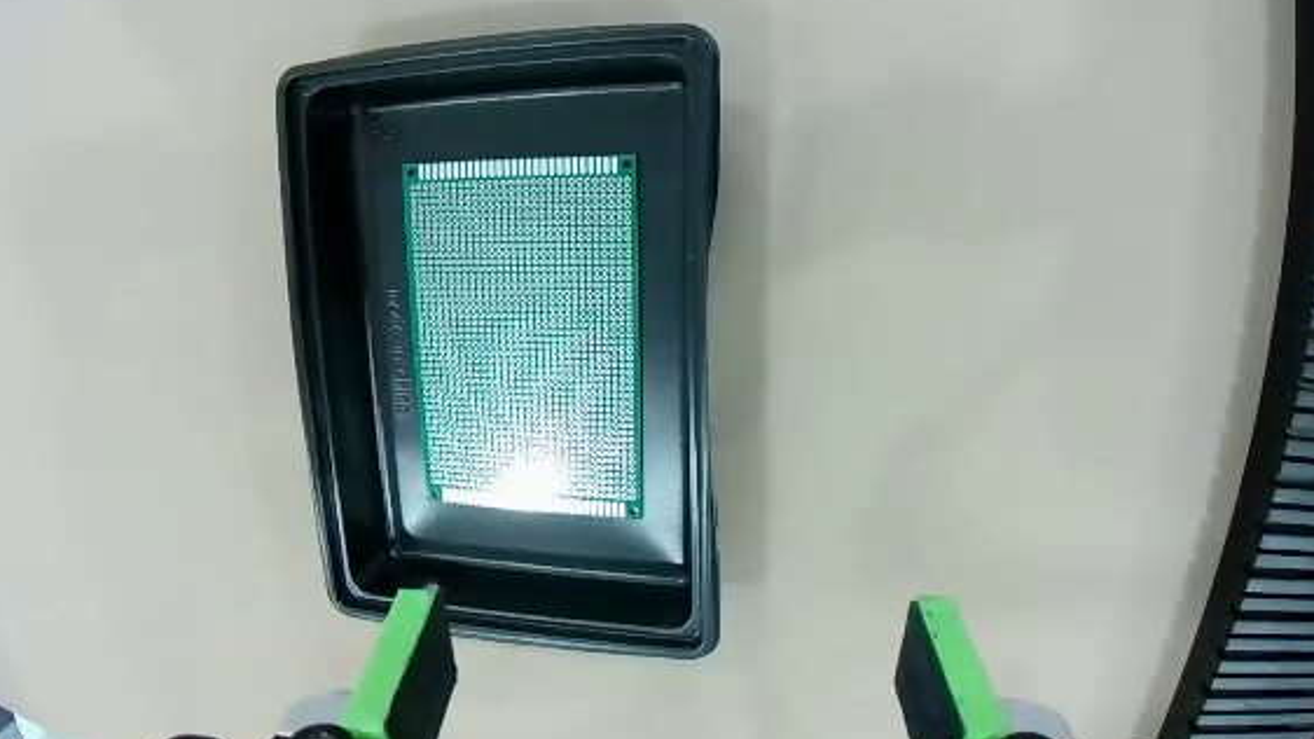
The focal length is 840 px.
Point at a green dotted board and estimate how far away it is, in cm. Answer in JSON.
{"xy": [520, 242], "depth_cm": 26.4}
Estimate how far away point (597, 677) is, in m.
0.302
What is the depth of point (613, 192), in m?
0.254
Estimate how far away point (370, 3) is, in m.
0.254
